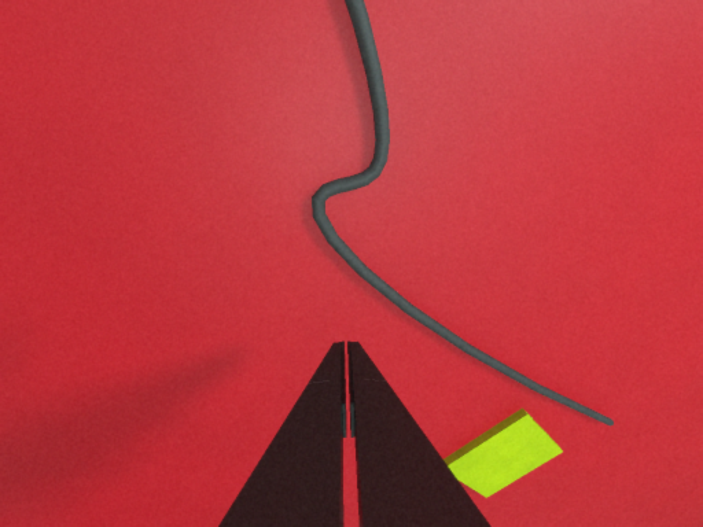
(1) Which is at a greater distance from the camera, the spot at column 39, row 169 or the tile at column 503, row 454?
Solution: That would be the tile at column 503, row 454.
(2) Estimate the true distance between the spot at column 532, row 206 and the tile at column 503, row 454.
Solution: Best guess: 8.7 in.
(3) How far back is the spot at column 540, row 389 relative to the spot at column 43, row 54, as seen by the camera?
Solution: 5.1 in.
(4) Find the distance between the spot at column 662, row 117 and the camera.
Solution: The depth is 6.2 in.
